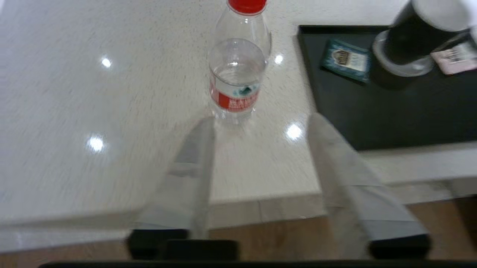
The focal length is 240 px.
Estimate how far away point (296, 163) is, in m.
0.375
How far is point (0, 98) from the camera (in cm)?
36.6
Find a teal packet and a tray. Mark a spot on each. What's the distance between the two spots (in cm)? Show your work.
Teal packet: at (345, 60), depth ≈ 45.7 cm
Tray: at (396, 112), depth ≈ 43.0 cm
Difference across the image ≈ 12.9 cm
Depth difference = 45.7 − 43.0 = 2.7 cm
Distance = √(difference across the image² + depth difference²) = √(12.9² + 2.7²) = 13.2 cm
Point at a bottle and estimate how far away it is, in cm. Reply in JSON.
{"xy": [239, 52], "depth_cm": 25.6}
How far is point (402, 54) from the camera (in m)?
0.436
